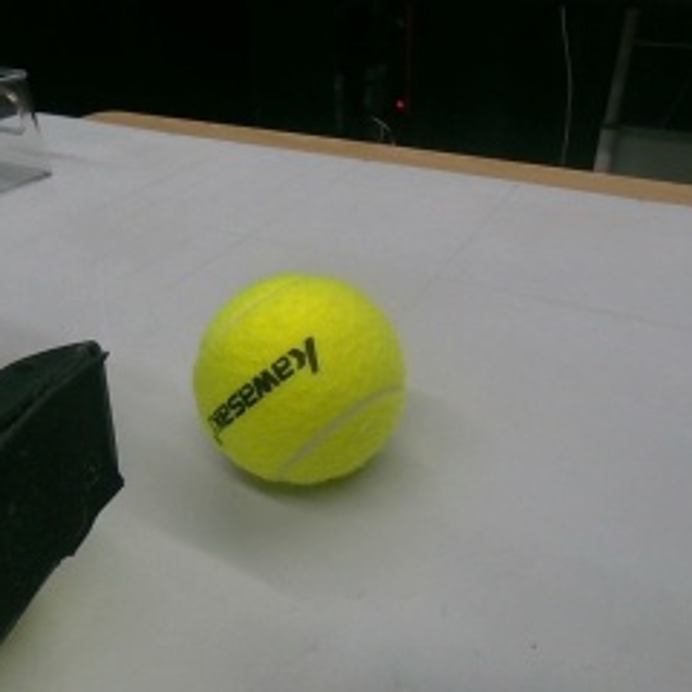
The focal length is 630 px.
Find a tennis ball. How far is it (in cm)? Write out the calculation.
Pixel: (298, 373)
Endpoints: (194, 379), (402, 379)
Apparent span = 402 - 194 = 208 px
Actual span ~ 6.1 cm
Distance = focal length * actual span / apparent span = 630 * 6.1 / 208 = 18.5 cm
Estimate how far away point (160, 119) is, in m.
0.63
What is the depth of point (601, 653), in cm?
15.8
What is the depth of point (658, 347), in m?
0.27
